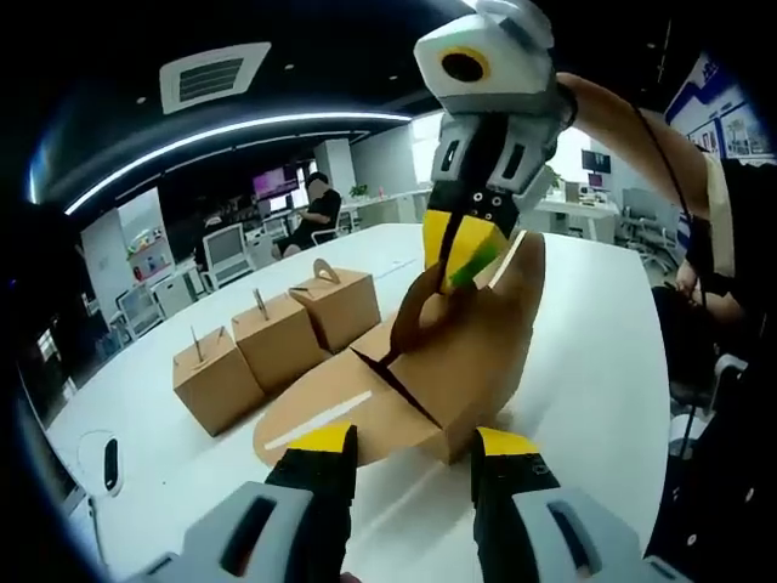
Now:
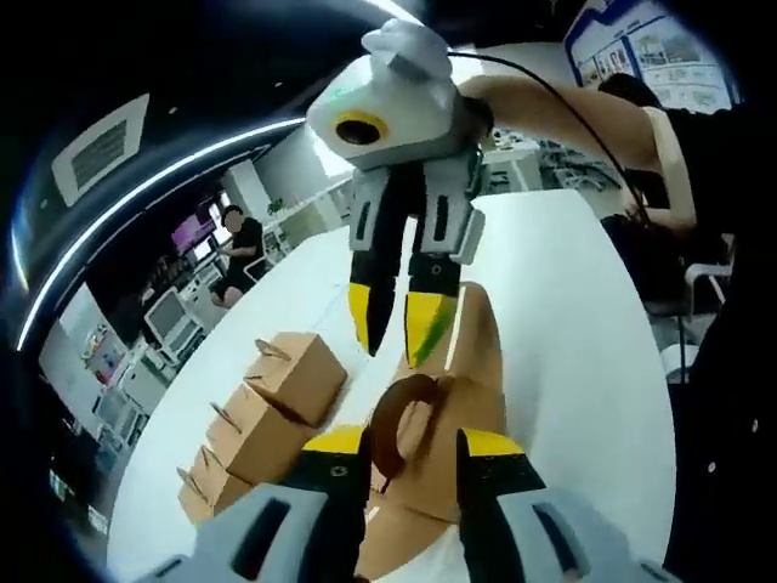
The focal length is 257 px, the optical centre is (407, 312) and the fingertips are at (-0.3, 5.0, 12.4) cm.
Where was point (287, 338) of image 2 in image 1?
[341, 271]
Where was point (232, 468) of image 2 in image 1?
[243, 344]
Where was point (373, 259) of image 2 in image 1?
[457, 191]
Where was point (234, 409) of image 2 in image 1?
[271, 304]
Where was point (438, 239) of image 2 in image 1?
[506, 177]
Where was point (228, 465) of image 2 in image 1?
[240, 340]
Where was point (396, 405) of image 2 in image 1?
[427, 288]
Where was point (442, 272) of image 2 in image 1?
[501, 206]
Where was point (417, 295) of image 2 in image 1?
[471, 220]
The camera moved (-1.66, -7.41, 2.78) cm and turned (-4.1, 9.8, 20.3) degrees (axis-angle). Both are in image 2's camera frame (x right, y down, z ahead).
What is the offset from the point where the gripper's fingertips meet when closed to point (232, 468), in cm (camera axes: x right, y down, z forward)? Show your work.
In image 1: (243, 344)
Lens distortion: too large to triangulate
Estimated depth ~ 18.7 cm
Right of the camera ~ -18.6 cm
Down from the camera ~ 16.5 cm
Offset = (right, down, depth) - fingertips = (-18.6, 16.5, 18.7) - (-0.3, 5.0, 12.4) = (-18.3, 11.5, 6.3) cm
Between the fingers? no
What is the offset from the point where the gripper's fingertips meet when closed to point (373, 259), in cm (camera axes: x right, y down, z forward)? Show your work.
In image 1: (457, 191)
Lens distortion: too large to triangulate
Estimated depth ~ 15.9 cm
Right of the camera ~ -2.2 cm
Down from the camera ~ -3.4 cm
Offset = (right, down, depth) - fingertips = (-2.2, -3.4, 15.9) - (-0.3, 5.0, 12.4) = (-1.9, -8.4, 3.5) cm
Between the fingers? no
